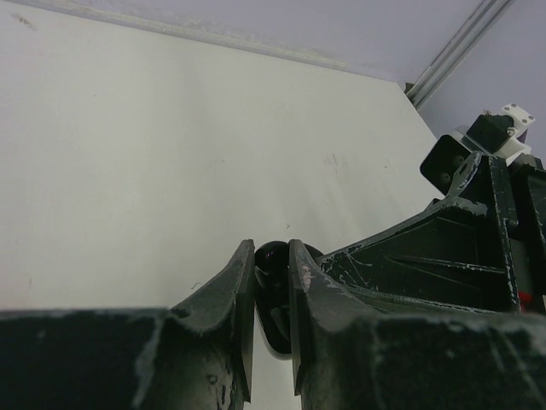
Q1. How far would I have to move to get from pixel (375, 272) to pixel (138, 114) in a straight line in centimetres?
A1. Around 34.1cm.

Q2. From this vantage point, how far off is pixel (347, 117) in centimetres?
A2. Somewhere near 55.5cm.

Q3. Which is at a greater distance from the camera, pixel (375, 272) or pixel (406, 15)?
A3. That would be pixel (406, 15).

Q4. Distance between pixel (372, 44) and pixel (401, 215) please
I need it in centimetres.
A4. The distance is about 35.4cm.

